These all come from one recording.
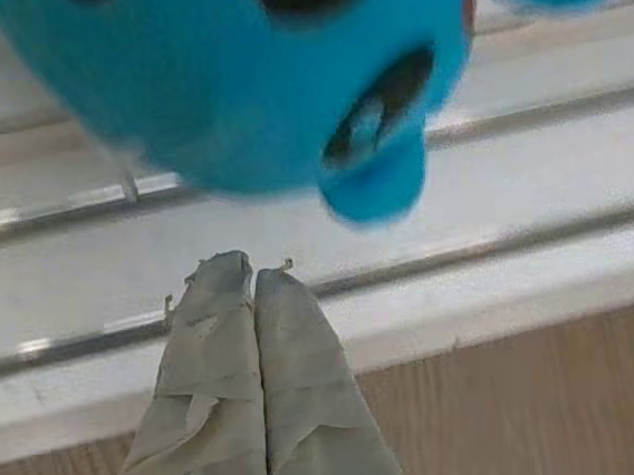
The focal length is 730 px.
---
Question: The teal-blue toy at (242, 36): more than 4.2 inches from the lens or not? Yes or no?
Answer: Yes

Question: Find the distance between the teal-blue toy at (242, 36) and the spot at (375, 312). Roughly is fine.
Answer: 5 inches or so.

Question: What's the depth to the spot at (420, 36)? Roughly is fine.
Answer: The spot at (420, 36) sits about 6 inches away.

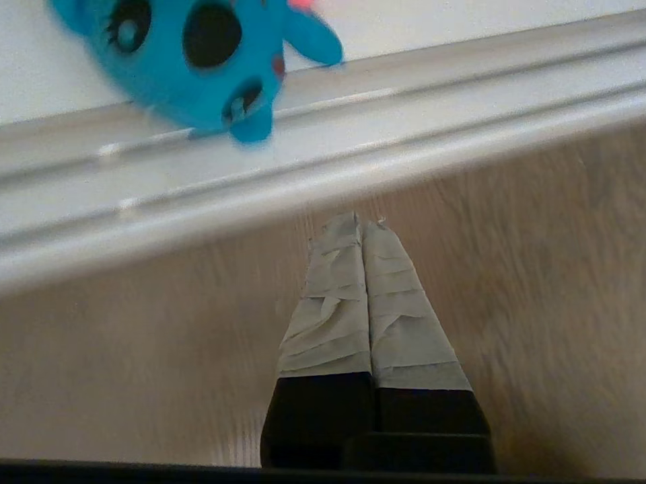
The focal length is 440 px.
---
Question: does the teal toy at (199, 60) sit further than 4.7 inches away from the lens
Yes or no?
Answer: Yes

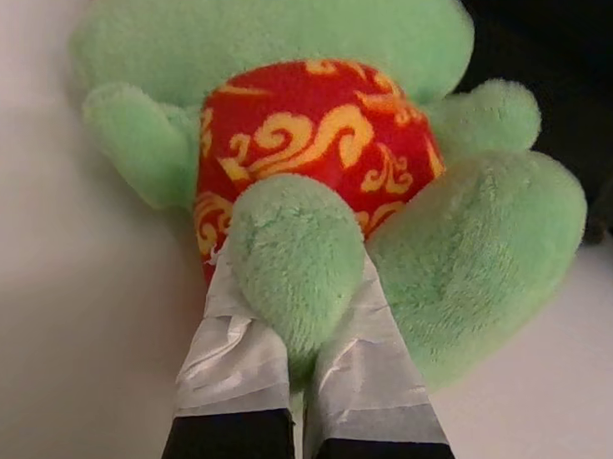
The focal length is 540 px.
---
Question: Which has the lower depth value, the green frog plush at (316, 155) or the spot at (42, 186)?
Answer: That would be the green frog plush at (316, 155).

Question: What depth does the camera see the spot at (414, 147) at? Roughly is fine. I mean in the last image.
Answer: The spot at (414, 147) sits about 6 inches away.

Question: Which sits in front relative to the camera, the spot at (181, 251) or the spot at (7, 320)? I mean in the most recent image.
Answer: The spot at (7, 320) is closest.

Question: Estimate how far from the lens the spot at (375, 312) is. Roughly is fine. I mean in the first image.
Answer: Roughly 10 inches.

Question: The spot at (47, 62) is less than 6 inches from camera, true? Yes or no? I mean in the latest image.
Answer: No

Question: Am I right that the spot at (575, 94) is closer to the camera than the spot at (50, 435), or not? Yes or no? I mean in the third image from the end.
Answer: No

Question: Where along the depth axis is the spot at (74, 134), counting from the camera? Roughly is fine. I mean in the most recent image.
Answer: 7 inches.

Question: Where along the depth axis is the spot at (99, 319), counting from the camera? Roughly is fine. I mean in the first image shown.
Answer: The spot at (99, 319) sits about 8 inches away.

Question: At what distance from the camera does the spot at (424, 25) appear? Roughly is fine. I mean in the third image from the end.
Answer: The camera is 6 inches from the spot at (424, 25).

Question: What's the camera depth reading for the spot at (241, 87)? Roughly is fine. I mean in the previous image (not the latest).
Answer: About 9 inches from the camera.

